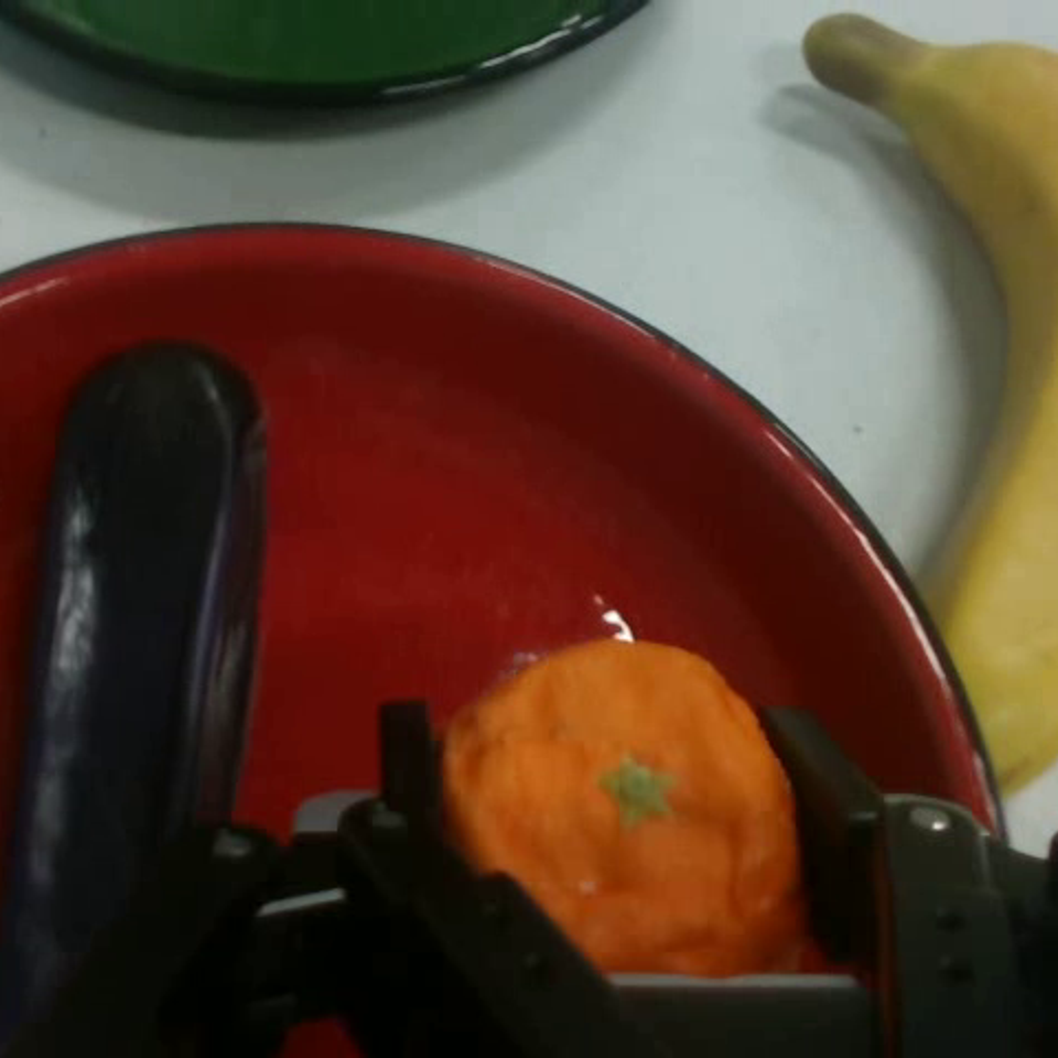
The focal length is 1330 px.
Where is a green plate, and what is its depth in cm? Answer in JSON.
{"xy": [247, 49], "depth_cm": 30.9}
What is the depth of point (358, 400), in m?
0.283
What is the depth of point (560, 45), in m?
0.309
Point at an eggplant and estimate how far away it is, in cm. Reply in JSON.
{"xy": [155, 534], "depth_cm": 24.4}
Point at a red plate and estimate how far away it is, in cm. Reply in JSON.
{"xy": [512, 472], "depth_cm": 28.2}
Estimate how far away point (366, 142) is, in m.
0.326
